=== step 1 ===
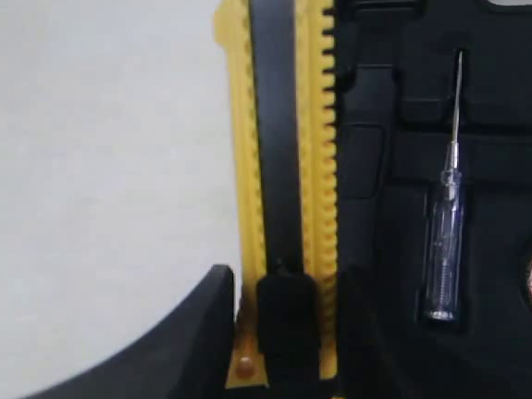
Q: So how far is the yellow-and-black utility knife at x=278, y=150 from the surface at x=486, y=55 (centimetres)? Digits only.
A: 18.6
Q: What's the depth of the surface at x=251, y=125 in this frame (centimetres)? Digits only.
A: 10.2
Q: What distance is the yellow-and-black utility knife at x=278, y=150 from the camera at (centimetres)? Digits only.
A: 10.4
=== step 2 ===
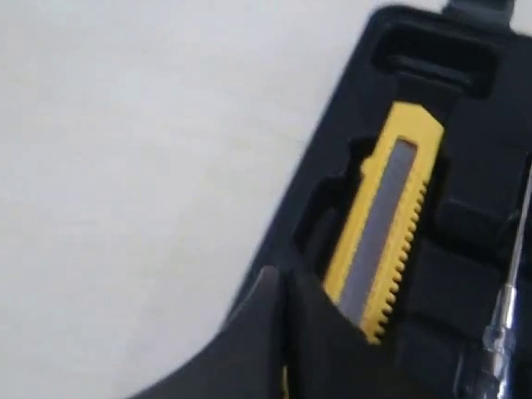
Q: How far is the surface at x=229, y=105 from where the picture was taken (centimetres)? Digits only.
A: 24.3
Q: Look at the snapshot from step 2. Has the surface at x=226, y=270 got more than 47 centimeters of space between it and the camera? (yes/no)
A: no
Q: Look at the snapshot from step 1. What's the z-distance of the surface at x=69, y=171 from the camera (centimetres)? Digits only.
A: 34.0
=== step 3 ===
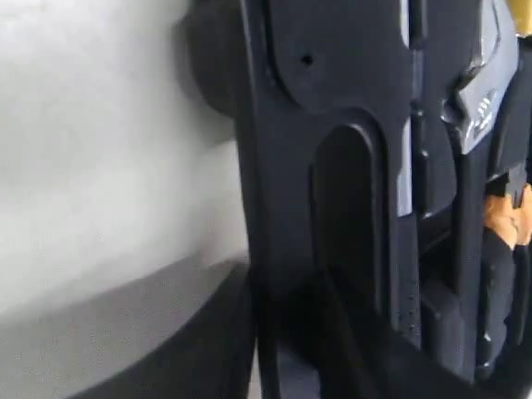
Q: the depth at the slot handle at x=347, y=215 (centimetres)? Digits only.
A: 12.5
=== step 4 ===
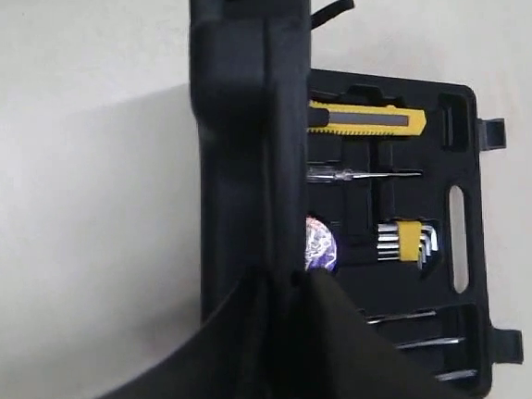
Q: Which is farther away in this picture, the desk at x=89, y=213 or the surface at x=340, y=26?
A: surface at x=340, y=26
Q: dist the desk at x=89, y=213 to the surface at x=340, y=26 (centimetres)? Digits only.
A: 26.2
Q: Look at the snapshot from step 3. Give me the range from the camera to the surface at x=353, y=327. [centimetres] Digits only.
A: 8.5
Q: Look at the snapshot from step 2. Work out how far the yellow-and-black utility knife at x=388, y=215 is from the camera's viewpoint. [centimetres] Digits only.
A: 16.8
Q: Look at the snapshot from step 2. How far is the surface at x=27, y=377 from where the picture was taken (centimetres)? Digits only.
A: 17.7
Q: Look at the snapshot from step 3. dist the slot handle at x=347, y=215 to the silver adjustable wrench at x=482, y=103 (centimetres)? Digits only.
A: 7.0
